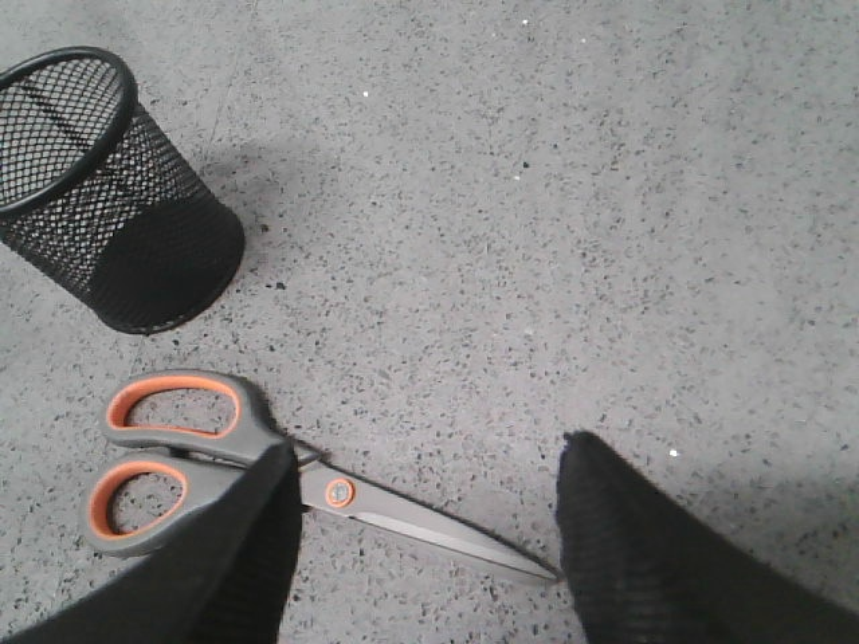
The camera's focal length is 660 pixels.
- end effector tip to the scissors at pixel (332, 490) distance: 5.3 inches
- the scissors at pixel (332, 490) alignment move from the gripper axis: left: 1.4 inches / down: 3.0 inches
